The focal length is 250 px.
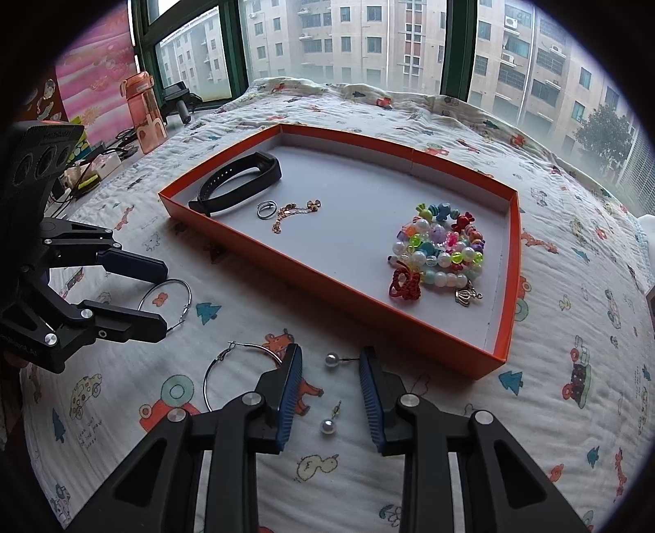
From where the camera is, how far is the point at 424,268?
6.04 inches

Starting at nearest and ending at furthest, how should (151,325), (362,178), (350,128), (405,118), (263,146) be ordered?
(151,325), (362,178), (263,146), (350,128), (405,118)

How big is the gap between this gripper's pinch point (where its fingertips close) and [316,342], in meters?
0.011

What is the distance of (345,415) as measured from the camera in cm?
11.0

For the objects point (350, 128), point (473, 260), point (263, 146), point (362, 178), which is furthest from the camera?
point (350, 128)

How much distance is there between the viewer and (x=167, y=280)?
0.165 m

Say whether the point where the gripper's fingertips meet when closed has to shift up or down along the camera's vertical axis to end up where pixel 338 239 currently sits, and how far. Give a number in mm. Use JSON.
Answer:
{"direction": "up", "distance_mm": 69}

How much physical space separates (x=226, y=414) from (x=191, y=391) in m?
0.067

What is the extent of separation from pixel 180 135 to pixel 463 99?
588mm

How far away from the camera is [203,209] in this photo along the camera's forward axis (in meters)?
0.197

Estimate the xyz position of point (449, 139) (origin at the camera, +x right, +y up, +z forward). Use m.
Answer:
(0.186, 0.222, 0.309)

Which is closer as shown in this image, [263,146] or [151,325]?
[151,325]

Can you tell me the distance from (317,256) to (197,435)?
13.3 centimetres

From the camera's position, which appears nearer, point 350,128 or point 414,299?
point 414,299

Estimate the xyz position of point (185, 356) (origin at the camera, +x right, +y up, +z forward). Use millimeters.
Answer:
(-86, -44, 128)

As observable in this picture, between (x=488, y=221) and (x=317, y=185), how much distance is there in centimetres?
16.5

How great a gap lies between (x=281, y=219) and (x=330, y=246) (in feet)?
0.171

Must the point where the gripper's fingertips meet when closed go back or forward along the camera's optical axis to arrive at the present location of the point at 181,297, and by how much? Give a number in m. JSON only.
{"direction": "forward", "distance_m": 0.026}

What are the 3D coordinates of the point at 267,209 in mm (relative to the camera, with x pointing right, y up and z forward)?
(-54, 64, 208)

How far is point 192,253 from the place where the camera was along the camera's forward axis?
18.1cm

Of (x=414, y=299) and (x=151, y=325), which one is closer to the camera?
(x=151, y=325)

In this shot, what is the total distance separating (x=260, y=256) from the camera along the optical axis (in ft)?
0.496

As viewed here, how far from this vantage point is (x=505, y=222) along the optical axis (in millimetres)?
190

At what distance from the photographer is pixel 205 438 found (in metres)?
0.062

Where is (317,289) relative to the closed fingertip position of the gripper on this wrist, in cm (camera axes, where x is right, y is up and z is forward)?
(-0.8, 3.3, 1.0)

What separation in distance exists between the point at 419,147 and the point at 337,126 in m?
0.135

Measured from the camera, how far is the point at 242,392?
11.7 cm
